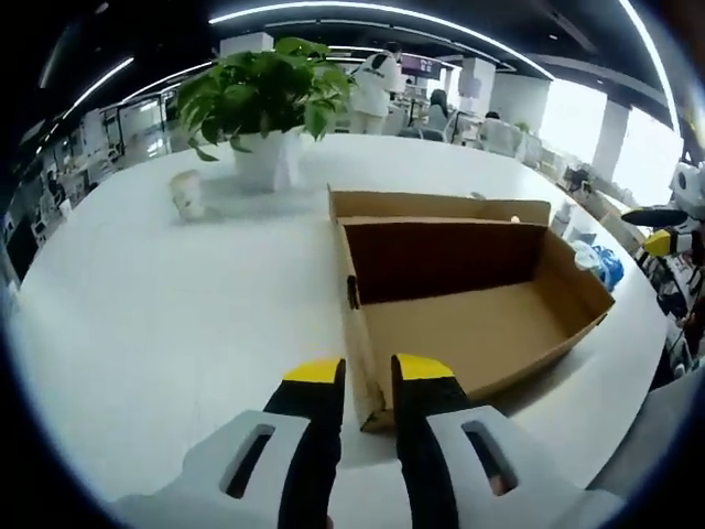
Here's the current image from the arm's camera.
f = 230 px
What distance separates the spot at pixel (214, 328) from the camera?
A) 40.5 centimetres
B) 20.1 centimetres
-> B) 20.1 centimetres
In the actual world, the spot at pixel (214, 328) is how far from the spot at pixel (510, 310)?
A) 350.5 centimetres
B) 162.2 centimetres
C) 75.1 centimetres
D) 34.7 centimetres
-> D) 34.7 centimetres
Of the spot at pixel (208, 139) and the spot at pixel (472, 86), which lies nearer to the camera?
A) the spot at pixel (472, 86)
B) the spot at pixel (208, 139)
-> B) the spot at pixel (208, 139)
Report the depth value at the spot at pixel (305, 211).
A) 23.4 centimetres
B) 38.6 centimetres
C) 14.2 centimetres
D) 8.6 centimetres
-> B) 38.6 centimetres
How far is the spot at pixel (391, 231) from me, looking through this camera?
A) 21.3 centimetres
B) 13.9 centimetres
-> A) 21.3 centimetres
